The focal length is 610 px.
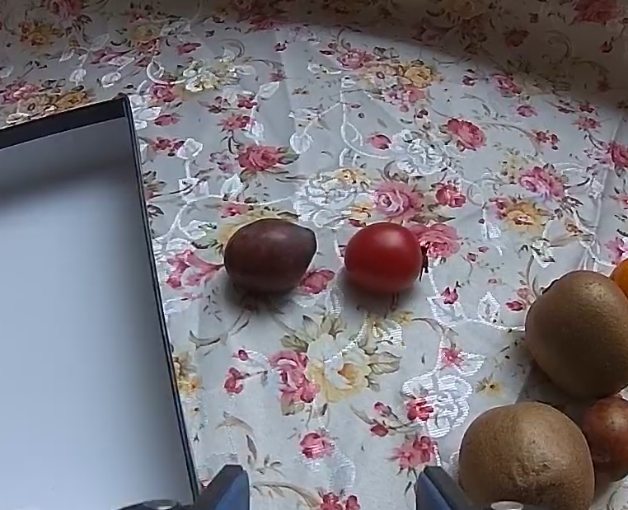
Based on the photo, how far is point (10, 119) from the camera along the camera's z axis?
36.5 cm

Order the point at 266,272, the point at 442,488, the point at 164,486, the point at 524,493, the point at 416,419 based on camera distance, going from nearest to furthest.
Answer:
the point at 442,488 < the point at 524,493 < the point at 164,486 < the point at 416,419 < the point at 266,272

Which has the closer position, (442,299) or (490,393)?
(490,393)

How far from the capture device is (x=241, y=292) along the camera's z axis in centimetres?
29.1

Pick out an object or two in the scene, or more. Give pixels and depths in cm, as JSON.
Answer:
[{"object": "red tomato", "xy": [383, 256], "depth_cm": 27.9}, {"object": "dark plum", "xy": [270, 255], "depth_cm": 27.5}, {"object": "small brown fruit", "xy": [614, 436], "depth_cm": 22.0}]

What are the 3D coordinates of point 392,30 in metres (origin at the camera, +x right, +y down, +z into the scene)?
(0.056, -0.166, 0.430)

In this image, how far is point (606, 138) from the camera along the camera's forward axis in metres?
0.37

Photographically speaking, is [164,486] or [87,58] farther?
[87,58]

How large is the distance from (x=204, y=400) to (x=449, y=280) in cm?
13.2

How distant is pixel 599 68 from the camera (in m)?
0.40

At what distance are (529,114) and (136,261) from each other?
0.26m

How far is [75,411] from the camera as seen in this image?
24.7 cm

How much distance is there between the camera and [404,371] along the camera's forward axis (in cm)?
26.8

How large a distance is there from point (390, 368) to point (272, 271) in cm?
6.8

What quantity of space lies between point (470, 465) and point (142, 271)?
6.87 inches

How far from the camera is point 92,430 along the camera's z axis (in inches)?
9.57

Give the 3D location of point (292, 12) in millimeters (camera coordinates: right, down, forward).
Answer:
(-17, -183, 439)

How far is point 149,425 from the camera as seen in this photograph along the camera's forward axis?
24.6cm
